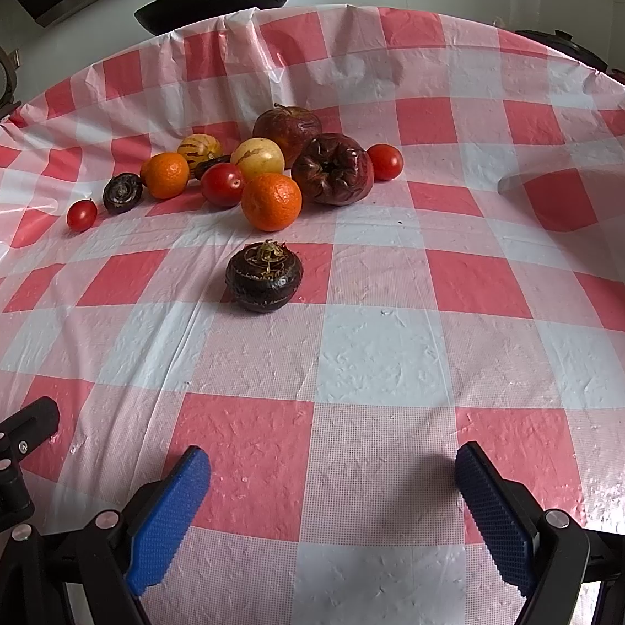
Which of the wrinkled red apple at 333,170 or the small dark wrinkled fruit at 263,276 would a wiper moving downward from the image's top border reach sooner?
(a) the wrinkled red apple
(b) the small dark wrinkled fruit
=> (a)
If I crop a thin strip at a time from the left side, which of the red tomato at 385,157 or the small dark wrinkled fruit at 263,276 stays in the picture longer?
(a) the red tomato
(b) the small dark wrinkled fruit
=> (a)
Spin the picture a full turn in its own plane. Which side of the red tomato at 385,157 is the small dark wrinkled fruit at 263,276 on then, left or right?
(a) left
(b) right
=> (a)
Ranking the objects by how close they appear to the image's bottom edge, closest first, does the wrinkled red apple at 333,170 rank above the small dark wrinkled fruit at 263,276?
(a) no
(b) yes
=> (a)
